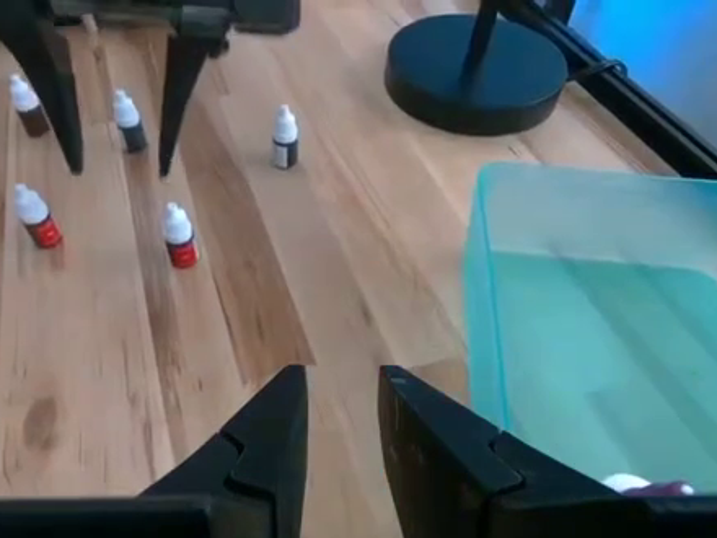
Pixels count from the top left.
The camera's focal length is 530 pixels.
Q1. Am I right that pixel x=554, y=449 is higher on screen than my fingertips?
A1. No.

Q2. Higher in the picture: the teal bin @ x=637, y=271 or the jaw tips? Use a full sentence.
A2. The teal bin @ x=637, y=271 is higher in the picture.

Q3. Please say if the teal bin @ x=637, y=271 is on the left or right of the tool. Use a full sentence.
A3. In this image, the teal bin @ x=637, y=271 sits on the gripper's right.

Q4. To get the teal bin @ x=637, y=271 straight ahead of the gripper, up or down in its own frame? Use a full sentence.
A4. For pointing at the teal bin @ x=637, y=271, the required vertical shift in the gripper's own frame is down.

